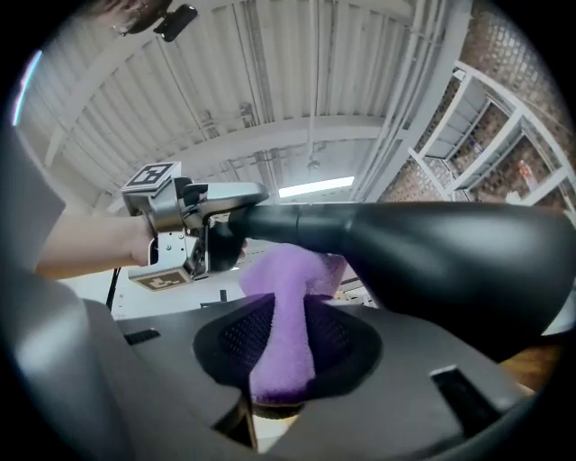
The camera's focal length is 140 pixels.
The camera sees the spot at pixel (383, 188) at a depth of 7.0 ft.
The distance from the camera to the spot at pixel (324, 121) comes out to 4.5 ft.
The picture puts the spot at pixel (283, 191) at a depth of 6.0 ft.
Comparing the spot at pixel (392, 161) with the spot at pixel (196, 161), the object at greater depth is the spot at pixel (392, 161).
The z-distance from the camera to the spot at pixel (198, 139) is 4.6 ft.
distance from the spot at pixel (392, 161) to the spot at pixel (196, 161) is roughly 9.6 ft
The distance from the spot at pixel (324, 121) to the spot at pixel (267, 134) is 2.4 ft.
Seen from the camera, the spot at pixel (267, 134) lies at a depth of 4.4 ft.
